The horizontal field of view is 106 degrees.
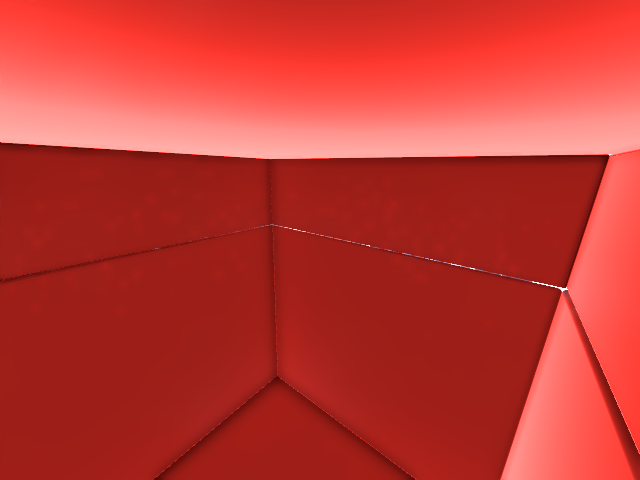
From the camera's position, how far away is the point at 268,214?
0.25 m

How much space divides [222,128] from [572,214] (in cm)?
15.8

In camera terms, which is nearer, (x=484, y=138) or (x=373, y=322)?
(x=484, y=138)

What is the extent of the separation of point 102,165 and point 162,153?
34 mm

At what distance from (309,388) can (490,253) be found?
23.3 centimetres

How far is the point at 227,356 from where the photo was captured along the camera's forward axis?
0.791ft

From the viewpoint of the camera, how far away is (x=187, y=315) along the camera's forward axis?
7.90 inches

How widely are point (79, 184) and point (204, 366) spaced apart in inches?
6.77

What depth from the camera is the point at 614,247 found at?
8.3 cm

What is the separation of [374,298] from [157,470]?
0.23m

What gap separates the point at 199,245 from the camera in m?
0.20

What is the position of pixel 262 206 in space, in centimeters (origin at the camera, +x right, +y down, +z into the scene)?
(-5.7, -3.3, 24.2)

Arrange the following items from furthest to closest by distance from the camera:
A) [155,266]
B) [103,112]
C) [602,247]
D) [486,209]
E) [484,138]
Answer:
[155,266]
[486,209]
[602,247]
[484,138]
[103,112]

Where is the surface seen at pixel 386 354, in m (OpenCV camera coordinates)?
(0.054, 0.094, 0.200)

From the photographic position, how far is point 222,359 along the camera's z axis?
237 millimetres

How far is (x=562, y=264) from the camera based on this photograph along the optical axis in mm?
124

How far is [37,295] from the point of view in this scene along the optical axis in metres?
0.13

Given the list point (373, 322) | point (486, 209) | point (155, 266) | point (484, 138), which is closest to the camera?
point (484, 138)

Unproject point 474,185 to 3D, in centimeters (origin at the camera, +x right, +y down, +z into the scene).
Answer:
(8.9, -3.1, 14.0)

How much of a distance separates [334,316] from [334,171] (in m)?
0.13

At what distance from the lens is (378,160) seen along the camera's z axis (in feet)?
0.56

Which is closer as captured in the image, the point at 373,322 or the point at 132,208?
the point at 132,208

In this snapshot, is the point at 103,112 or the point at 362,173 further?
the point at 362,173
